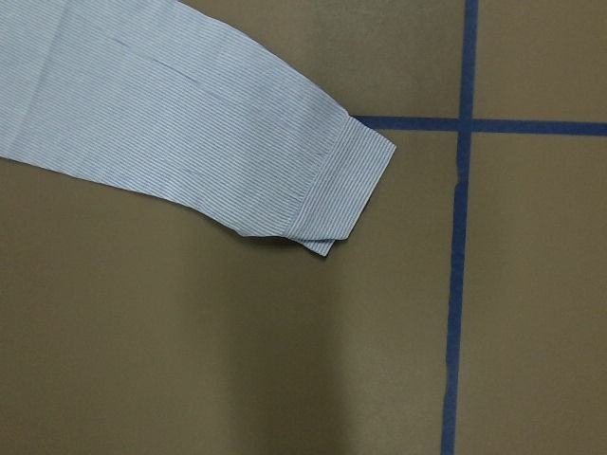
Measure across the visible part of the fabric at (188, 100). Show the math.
Physical size ≈ 14.9 cm
Edge pixels: (157, 197), (215, 20)
Size in the image = √((215 − 157)² + (197 − 20)²) = 186 px
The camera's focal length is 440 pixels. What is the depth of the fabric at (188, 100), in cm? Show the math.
Distance from the camera = focal length × physical size / size in the image = 440 × 14.9 / 186 = 35.2 cm
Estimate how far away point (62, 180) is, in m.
0.36
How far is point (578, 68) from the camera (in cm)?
32.4
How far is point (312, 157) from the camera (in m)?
0.34
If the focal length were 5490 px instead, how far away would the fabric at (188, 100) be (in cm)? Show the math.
Distance from the camera = focal length × physical size / size in the image = 5490 × 14.9 / 186 = 439.8 cm
